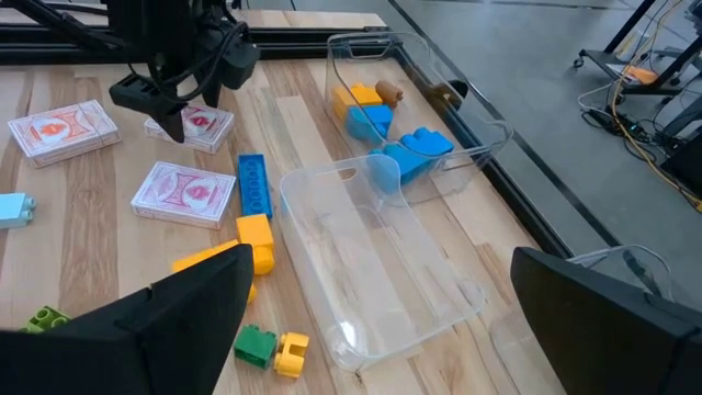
Question: L/R offset to the blue brick at [257, 202] from the tips? In cm, please. Answer in JSON. Count right as positive.
Answer: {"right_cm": -11.9}

Question: Along the approach direction, how far is the small blue toy at [18, 203] past the fingertips? In cm, please. Answer in JSON.
Answer: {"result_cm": 22.8}

Question: The small blue toy at [18, 203], relative to the gripper: left side or right side? Answer in JSON.
Answer: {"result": "left"}

Question: How far in the gripper's pointing direction does the blue brick at [257, 202] lie beyond the fingertips? In cm, please. Answer in JSON.
Answer: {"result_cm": 28.8}

